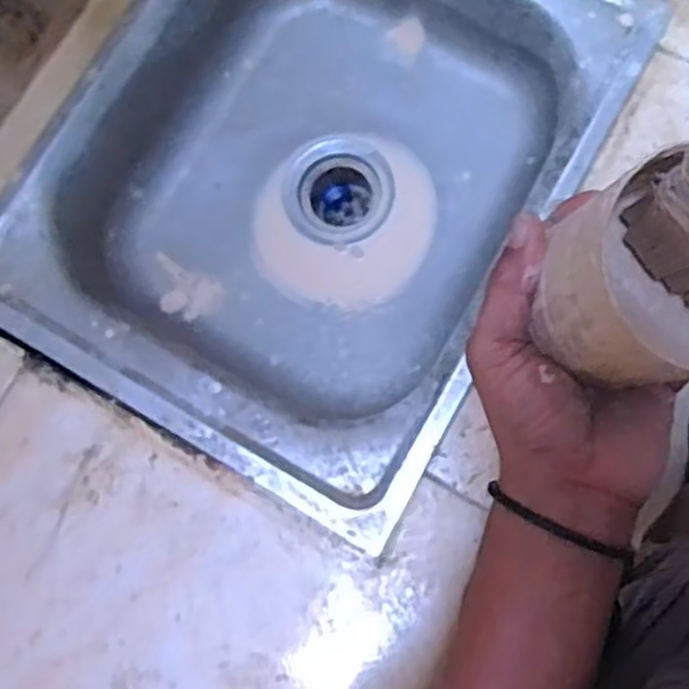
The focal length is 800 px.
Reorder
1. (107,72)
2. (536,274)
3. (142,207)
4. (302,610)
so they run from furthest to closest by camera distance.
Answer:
1. (142,207)
2. (107,72)
3. (302,610)
4. (536,274)

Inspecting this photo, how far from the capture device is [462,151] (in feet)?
2.495

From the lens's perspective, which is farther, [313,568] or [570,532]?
[313,568]

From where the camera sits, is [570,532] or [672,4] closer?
[570,532]

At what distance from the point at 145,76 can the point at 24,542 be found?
1.375 feet

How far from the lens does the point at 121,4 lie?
700 millimetres

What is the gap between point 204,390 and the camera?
63.5cm

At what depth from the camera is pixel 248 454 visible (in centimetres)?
61.7

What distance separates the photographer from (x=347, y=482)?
2.010 ft

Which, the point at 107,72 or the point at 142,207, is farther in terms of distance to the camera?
the point at 142,207

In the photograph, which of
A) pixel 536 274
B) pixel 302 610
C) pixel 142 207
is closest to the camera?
pixel 536 274

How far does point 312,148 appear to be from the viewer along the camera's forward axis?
2.576ft

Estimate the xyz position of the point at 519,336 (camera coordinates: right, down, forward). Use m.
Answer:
(0.078, -0.004, 0.353)

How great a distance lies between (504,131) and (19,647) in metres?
0.579

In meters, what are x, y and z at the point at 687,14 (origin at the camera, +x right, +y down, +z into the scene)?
(0.290, -0.279, 0.635)

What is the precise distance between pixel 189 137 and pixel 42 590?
0.409 meters

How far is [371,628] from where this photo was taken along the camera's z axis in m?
0.605

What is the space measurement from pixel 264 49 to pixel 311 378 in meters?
0.328

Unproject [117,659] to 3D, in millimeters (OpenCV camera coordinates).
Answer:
(-160, 223, 620)

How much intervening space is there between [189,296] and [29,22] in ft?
0.876

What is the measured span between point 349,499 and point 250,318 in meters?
0.224

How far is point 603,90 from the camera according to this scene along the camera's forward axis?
0.625 m

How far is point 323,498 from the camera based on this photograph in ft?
2.003
